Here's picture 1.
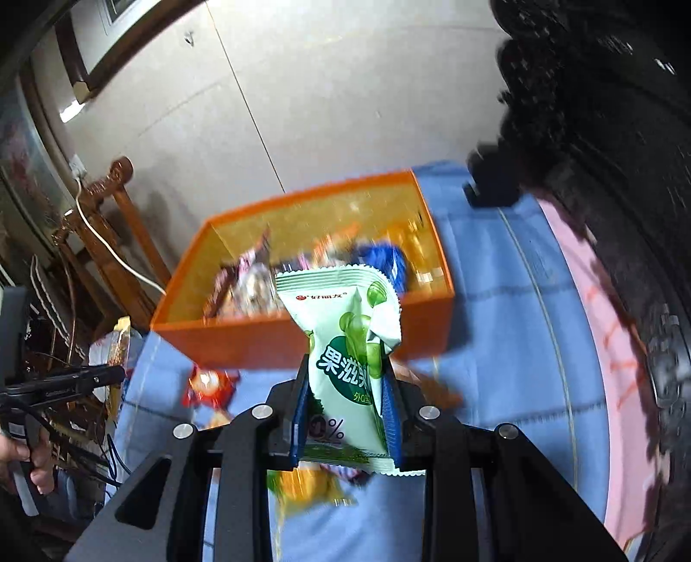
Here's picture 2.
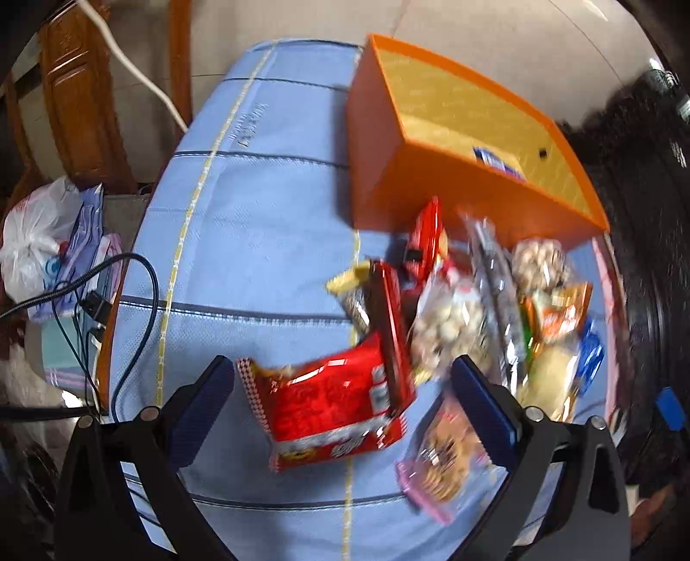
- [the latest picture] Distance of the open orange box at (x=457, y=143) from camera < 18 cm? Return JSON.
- {"answer": false}
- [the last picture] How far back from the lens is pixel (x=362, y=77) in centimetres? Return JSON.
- {"answer_cm": 21.7}
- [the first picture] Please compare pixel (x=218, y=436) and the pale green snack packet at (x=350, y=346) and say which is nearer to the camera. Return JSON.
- {"answer": "pixel (x=218, y=436)"}
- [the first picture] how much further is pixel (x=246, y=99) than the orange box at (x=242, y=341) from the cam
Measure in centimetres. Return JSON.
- {"answer_cm": 12.0}
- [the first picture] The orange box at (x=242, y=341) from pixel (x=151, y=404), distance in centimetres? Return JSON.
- {"answer_cm": 25.3}
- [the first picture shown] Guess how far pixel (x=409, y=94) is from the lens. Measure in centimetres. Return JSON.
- {"answer_cm": 35.4}
